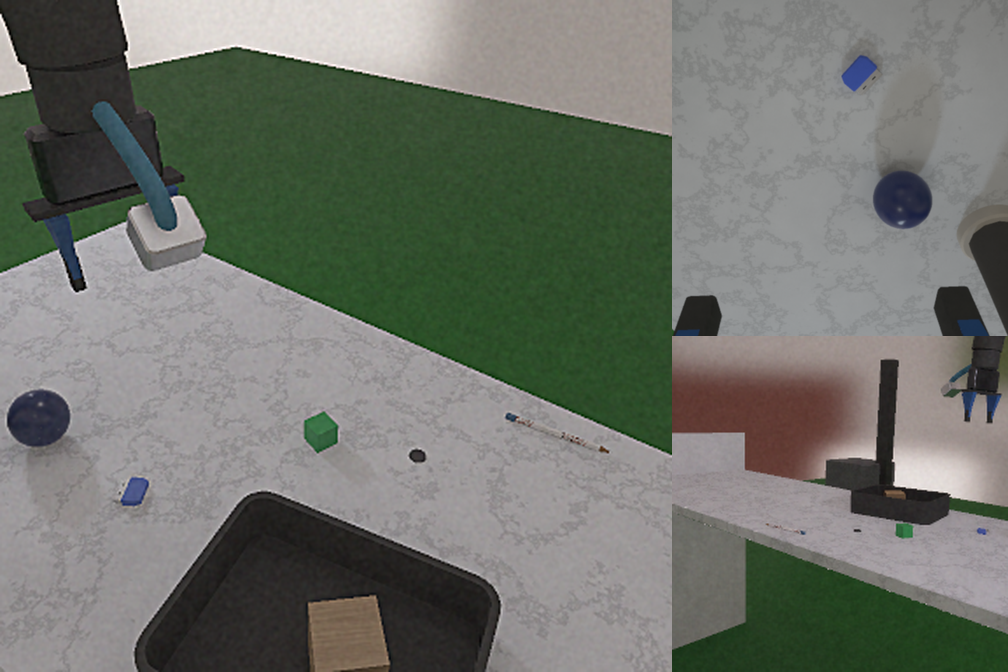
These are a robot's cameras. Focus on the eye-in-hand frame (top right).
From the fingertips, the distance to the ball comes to 26.9 centimeters.
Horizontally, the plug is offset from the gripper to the right.
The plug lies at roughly 34.4 centimeters from the camera.
